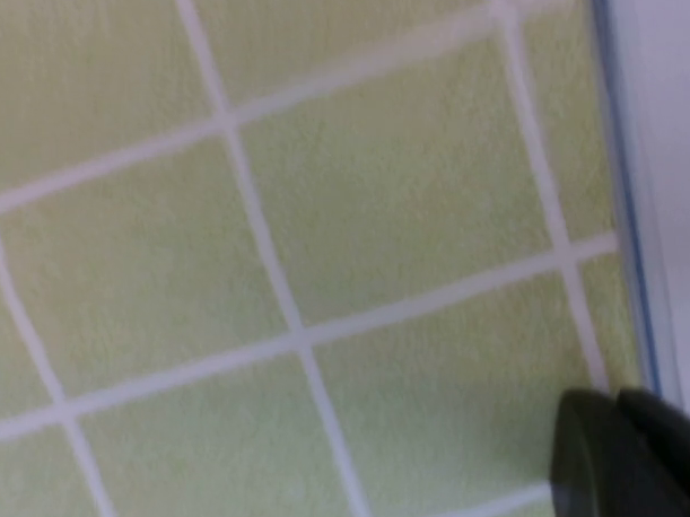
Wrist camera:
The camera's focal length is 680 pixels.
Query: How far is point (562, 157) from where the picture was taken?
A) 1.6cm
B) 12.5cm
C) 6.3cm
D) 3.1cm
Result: B
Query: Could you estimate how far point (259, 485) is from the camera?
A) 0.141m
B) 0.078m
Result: A
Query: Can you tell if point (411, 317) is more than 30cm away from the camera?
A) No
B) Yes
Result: A
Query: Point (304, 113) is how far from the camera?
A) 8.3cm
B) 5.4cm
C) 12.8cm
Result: C
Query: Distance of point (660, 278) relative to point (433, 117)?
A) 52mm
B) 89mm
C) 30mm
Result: A
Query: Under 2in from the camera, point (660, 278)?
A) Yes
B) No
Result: B
